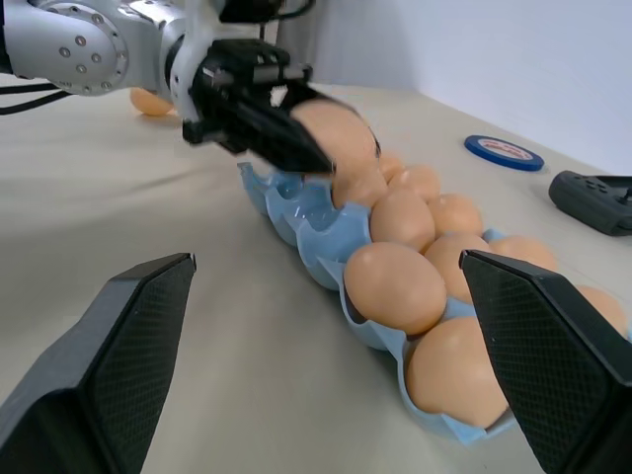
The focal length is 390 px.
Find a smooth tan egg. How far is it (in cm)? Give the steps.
Position in the image: (393, 285)
Endpoints: (345, 267), (445, 304)
Span in pixels = √((445 - 345)² + (304 - 267)²) = 107 px
Real span ≈ 4.9 cm
Depth = focal length × real span / span in pixels = 390 × 4.9 / 107 = 17.9 cm
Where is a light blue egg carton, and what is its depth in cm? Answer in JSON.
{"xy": [326, 234], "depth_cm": 22.1}
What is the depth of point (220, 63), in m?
0.211
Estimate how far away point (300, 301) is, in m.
0.226
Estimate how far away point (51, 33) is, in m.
0.214
